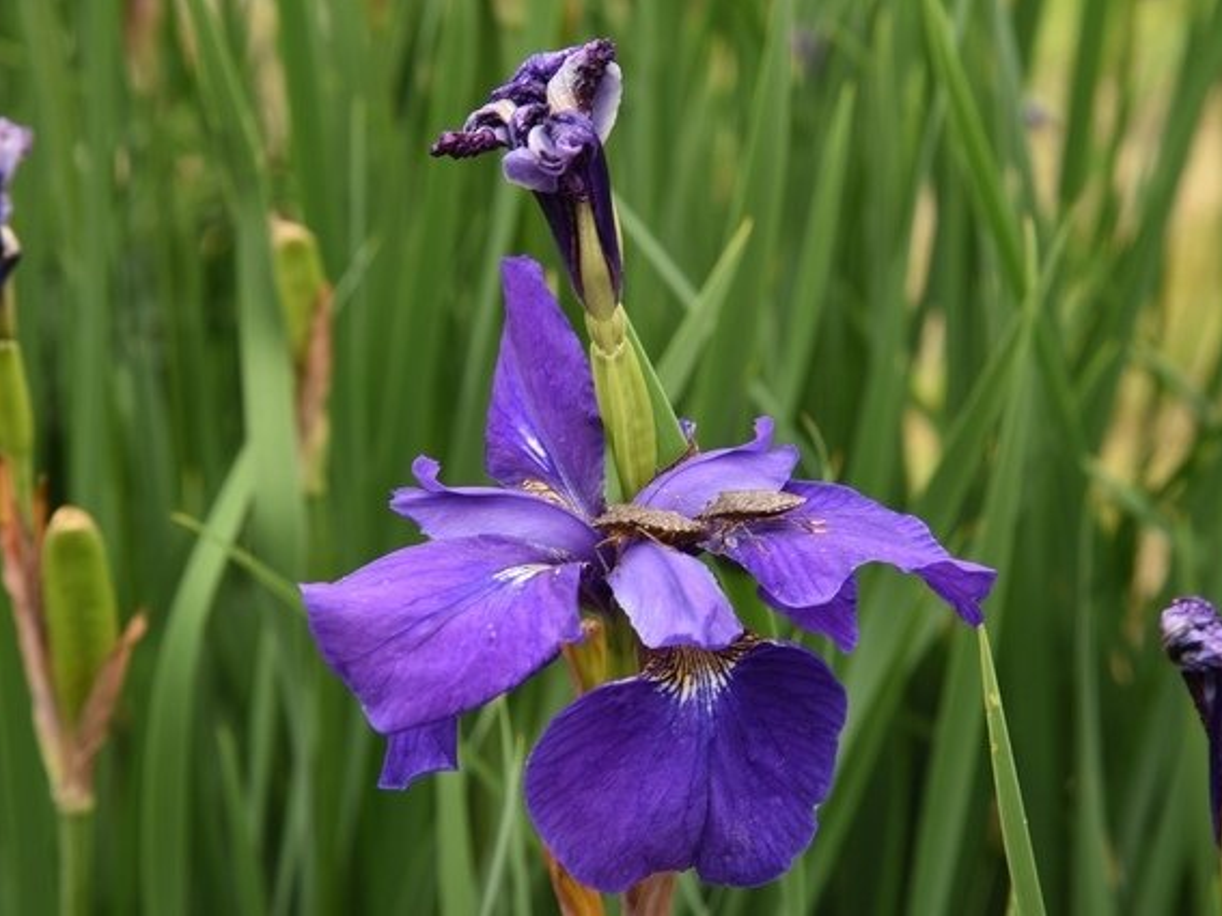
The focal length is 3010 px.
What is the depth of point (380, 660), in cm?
38.5
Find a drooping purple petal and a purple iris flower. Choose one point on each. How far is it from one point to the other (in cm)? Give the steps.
Drooping purple petal: at (688, 768), depth ≈ 39.0 cm
Purple iris flower: at (639, 563), depth ≈ 39.8 cm
Gap in the image plane ≈ 2.7 cm
Depth gap = 39.8 − 39.0 = 0.8 cm
Straight-line distance = √(gap in the image plane² + depth gap²) = √(2.7² + 0.8²) = 2.8 cm
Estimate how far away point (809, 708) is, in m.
0.392
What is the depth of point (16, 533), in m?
0.554
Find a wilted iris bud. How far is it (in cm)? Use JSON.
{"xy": [559, 156], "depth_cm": 40.4}
